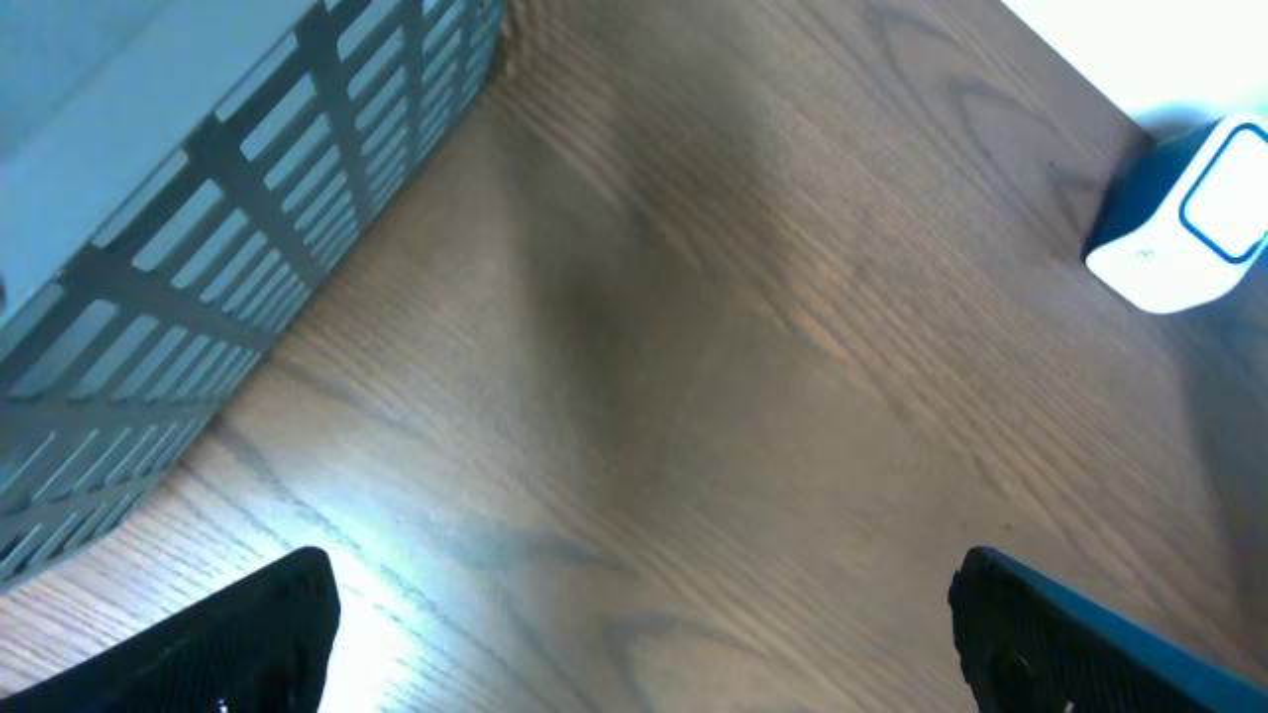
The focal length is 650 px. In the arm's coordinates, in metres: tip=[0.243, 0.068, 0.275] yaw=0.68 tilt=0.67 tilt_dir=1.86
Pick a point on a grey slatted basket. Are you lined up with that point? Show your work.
Grey slatted basket: pixel (133, 343)
Where the gripper would land if lowered straight down: (490, 489)
Error right in the picture: about -0.115 m
Error up in the picture: about 0.050 m
Picture right, in the arm's axes = (cos(yaw), sin(yaw)) = (cos(0.68), sin(0.68)) = (0.778, 0.629)
Picture up, in the arm's axes = (-sin(yaw), cos(yaw)) = (-0.629, 0.778)
Move = error right * picture right + error up * picture up = -0.115 * (0.778, 0.629) + 0.050 * (-0.629, 0.778) = (-0.121, -0.033) m
Target = tip + move = (0.243, 0.068) + (-0.121, -0.033) = (0.122, 0.035) m
Length of the move = sqrt((-0.121)^2 + (-0.033)^2) = 0.125 m
Lined up (within 0.02 m)? 0.125 >= 0.02, so no
